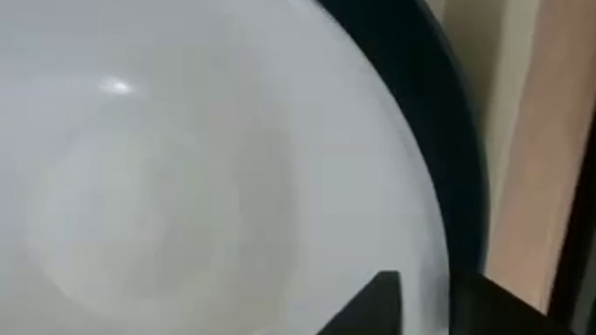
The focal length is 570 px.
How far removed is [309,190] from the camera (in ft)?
0.501

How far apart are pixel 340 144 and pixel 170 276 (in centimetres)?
7.5

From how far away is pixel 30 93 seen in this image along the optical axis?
165 millimetres

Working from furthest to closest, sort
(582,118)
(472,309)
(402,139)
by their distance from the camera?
(582,118) > (402,139) > (472,309)

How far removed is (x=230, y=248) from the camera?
0.572 ft

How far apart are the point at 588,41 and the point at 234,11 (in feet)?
0.414

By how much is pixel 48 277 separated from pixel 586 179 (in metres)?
0.185

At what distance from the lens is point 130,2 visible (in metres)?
0.139

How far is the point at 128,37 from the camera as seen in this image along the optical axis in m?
0.150

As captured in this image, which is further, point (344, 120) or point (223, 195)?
point (223, 195)

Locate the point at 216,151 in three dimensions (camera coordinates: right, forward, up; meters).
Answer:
(-0.023, 0.169, 0.004)

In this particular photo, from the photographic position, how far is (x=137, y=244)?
0.178 metres

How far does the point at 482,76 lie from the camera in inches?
6.56

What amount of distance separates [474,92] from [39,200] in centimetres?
13.3

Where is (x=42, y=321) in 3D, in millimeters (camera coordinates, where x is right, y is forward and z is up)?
(-77, 177, -47)

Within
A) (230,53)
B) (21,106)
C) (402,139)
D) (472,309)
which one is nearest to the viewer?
(472,309)

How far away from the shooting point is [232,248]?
17.4 centimetres

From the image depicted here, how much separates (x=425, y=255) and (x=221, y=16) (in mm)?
71

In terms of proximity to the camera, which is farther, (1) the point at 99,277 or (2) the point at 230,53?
(1) the point at 99,277

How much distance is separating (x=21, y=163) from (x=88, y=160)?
1.8 centimetres

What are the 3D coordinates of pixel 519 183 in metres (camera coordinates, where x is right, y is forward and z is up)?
(0.079, 0.194, -0.006)

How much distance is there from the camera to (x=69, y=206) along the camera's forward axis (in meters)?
0.175

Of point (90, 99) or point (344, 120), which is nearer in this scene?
point (344, 120)
